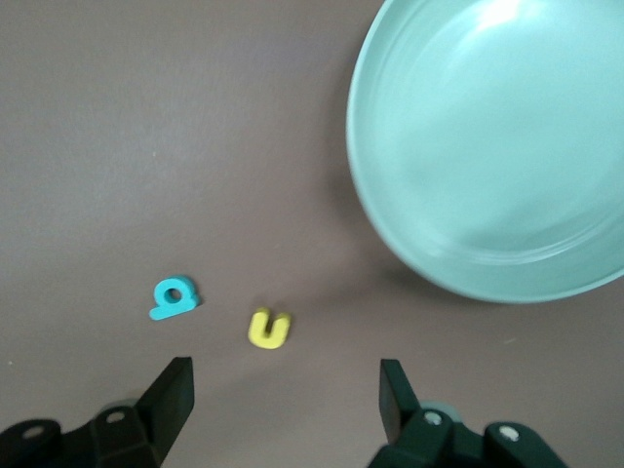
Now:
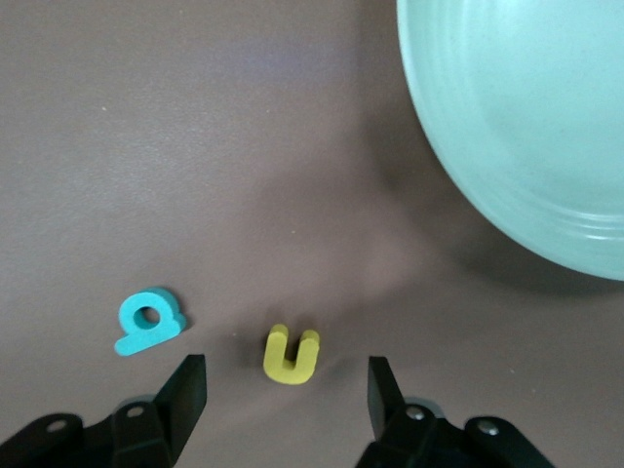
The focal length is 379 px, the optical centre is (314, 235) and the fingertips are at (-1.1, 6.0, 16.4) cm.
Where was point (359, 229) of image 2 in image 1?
[320, 248]
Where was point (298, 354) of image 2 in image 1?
[274, 328]
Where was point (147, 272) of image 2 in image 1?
[175, 264]
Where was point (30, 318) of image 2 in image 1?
[90, 289]
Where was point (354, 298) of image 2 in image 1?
[314, 293]
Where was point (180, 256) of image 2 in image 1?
[198, 256]
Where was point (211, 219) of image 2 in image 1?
[220, 233]
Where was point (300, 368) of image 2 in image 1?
[275, 337]
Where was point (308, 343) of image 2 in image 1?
[282, 321]
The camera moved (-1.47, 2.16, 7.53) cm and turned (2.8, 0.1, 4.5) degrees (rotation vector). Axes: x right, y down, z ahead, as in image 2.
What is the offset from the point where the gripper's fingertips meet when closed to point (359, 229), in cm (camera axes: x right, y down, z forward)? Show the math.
In image 1: (320, 248)
Lens distortion: small
With the camera's turn undone = (320, 248) rotated by (-2.8, -0.1, -4.5) degrees = (321, 266)
Disparity in x = 321 - 359 = -38 px
Pixels from centre = 321 - 314 = 7 px
Depth = (focal length × move right - pixels from centre × move ahead) / disparity = (379 × (-1.47) - 7 × 7.53) / (-38) = (-557.13 - 52.71) / (-38) = -609.84 / (-38) = 16.0 cm
Right of the camera = (x - centre x) × depth / focal length = (359 - 314) × 16.0 / 379 = 1.9 cm
Down from the camera = (y - centre y) × depth / focal length = (229 - 235) × 16.0 / 379 = -0.3 cm
Offset = (right, down, depth) - fingertips = (1.9, -0.3, 16.0) - (-1.1, 6.0, 16.4) = (3.0, -6.3, -0.4) cm
Between the fingers? no
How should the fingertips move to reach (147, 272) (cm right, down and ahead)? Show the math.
In image 1: (175, 264)
Lens distortion: small
With the camera's turn undone = (175, 264) rotated by (-2.8, -0.1, -4.5) degrees = (177, 294)
Disparity in x = 177 - 147 = 30 px
Pixels from centre = 177 - 314 = -137 px
Depth = (focal length × move right - pixels from centre × move ahead) / disparity = (379 × (-1.47) - (-137) × 7.53) / 30 = (-557.13 - (-1031.61)) / 30 = 474.48 / 30 = 15.8 cm
Right of the camera = (x - centre x) × depth / focal length = (147 - 314) × 15.8 / 379 = -7.0 cm
Down from the camera = (y - centre y) × depth / focal length = (272 - 235) × 15.8 / 379 = 1.5 cm
Offset = (right, down, depth) - fingertips = (-7.0, 1.5, 15.8) - (-1.1, 6.0, 16.4) = (-5.9, -4.5, -0.6) cm
Between the fingers? no
